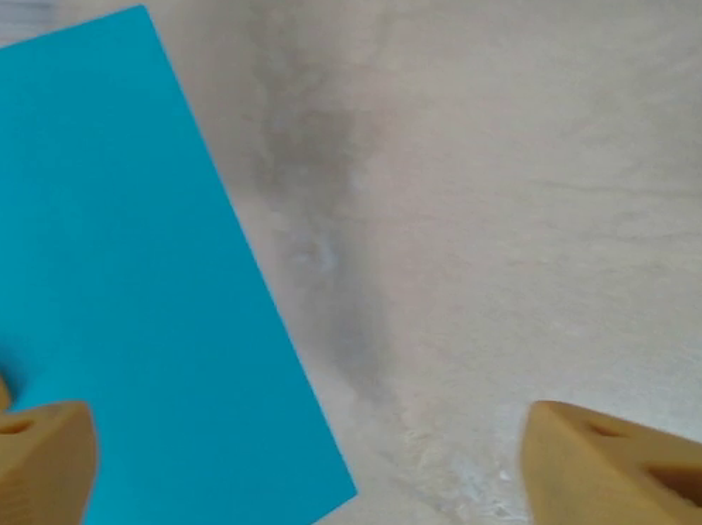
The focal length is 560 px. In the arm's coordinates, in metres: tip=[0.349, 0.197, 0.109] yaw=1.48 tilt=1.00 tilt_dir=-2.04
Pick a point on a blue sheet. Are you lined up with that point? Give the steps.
Blue sheet: pixel (43, 196)
Spot straight below the gripper: (612, 320)
Gap right in the picture ≈ -0.111 m
Gap up in the picture ≈ 0.031 m
Picture right, in the arm's axes = (cos(yaw), sin(yaw)) = (cos(1.48), sin(1.48)) = (0.091, 0.996)
Picture up, in the arm's axes = (-sin(yaw), cos(yaw)) = (-0.996, 0.091)
Move = gap right × picture right + gap up × picture up = -0.111 × (0.091, 0.996) + 0.031 × (-0.996, 0.091) = (-0.041, -0.108) m
Target = tip + move = (0.349, 0.197) + (-0.041, -0.108) = (0.308, 0.089) m
Length of the move = √((-0.041)² + (-0.108)²) = 0.116 m
Lined up (within 0.02 m)? 0.116 ≥ 0.02, so no
